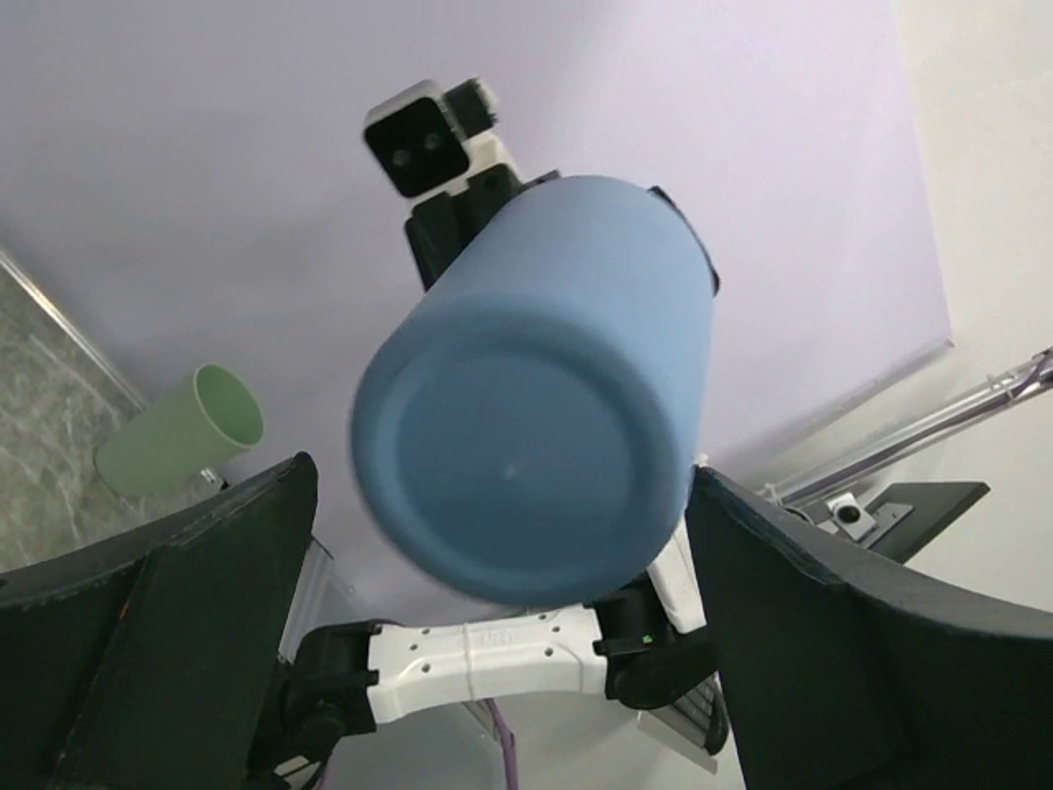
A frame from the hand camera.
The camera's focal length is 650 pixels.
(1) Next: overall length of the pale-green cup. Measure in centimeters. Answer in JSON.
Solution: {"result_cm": 14.8}
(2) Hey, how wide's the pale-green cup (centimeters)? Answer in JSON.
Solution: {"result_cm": 7.3}
